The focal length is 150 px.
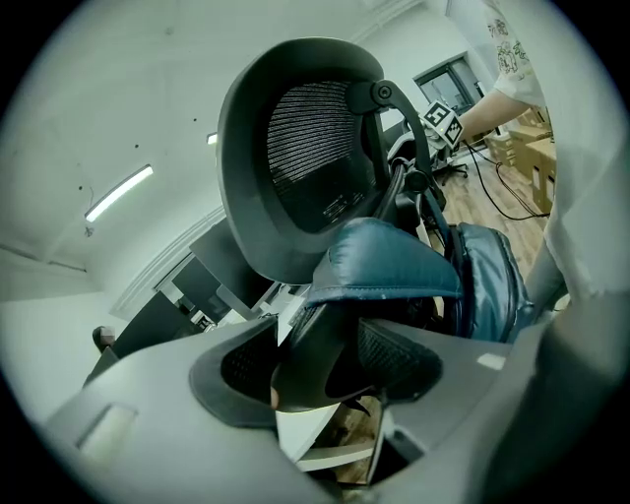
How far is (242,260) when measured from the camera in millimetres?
481

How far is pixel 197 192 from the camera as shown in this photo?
2.237 meters

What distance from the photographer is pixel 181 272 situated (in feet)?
2.106

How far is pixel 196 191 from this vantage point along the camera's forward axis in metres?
2.223

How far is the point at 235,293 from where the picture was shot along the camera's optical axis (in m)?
0.433

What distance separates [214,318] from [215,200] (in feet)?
8.507

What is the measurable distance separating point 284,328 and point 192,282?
24.06 inches

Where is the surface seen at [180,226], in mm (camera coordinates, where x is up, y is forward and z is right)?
(384, 2052, -2376)

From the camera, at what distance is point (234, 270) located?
455 mm

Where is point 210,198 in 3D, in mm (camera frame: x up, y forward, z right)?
(964, 2402, -2028)

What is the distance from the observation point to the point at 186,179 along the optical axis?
206.2 centimetres

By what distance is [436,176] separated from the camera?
7.005 feet

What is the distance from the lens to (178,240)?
2.011m

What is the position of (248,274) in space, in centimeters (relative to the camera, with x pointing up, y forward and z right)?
(-8.7, 47.6, -23.1)
